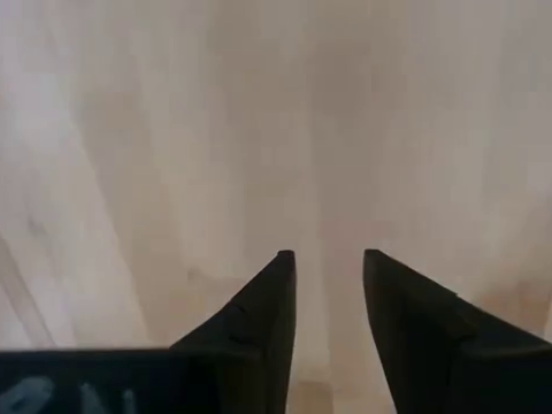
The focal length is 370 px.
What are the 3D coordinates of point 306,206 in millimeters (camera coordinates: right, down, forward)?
(18, 0, 222)

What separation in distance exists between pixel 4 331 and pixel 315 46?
340 mm

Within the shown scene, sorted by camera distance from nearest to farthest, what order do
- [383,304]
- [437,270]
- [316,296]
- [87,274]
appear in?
[383,304] < [437,270] < [316,296] < [87,274]

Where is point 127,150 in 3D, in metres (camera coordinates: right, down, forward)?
(-0.089, -0.034, 0.228)

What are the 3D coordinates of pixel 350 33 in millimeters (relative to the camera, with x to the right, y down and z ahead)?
(35, -81, 173)

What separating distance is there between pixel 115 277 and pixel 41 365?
26.3 centimetres

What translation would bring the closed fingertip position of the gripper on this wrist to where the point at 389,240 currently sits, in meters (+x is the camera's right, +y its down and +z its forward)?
(0.050, 0.001, 0.108)

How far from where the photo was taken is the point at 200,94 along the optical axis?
0.675ft

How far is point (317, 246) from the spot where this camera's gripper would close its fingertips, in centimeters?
12.3

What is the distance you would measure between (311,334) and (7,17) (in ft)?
0.847

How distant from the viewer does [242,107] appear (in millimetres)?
204

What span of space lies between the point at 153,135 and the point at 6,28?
0.094 meters

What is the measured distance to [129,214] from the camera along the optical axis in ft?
0.813

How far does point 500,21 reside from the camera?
0.517 ft

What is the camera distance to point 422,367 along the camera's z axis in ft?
0.222

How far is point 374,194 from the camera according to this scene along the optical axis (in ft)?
0.682

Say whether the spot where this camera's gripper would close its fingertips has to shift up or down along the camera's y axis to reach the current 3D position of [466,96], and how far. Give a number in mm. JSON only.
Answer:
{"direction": "up", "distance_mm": 72}

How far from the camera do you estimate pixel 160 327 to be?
0.289 meters

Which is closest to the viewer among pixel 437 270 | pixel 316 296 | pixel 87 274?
pixel 437 270

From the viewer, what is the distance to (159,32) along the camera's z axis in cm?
19.3

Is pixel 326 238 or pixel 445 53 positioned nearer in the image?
pixel 445 53

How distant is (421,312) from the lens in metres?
0.067

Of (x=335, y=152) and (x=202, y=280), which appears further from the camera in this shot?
(x=202, y=280)

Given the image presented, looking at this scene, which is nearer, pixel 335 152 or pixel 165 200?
pixel 335 152

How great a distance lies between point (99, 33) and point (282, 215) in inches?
5.45

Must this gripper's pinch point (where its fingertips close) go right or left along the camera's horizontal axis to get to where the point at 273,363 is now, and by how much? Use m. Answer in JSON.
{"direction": "left", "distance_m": 0.017}

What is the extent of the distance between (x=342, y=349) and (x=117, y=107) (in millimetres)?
214
